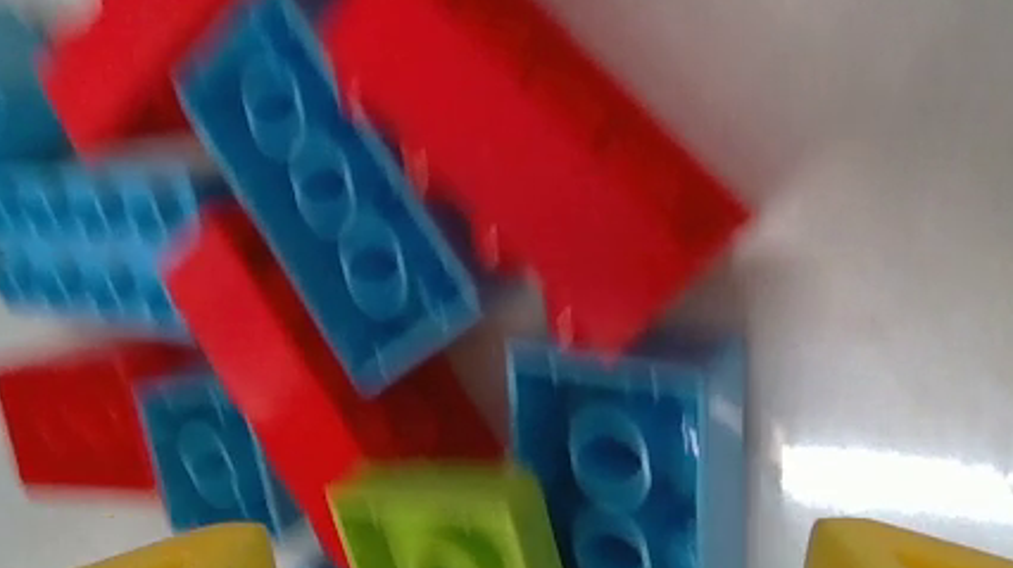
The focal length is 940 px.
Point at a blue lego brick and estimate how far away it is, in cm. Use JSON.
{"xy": [376, 272], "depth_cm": 15.7}
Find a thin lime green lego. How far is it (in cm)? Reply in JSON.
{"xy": [450, 545], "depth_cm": 13.4}
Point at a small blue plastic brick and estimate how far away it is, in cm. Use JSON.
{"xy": [631, 440], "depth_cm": 13.4}
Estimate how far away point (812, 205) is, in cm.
13.9
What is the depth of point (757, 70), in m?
0.140
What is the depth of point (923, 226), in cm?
13.2
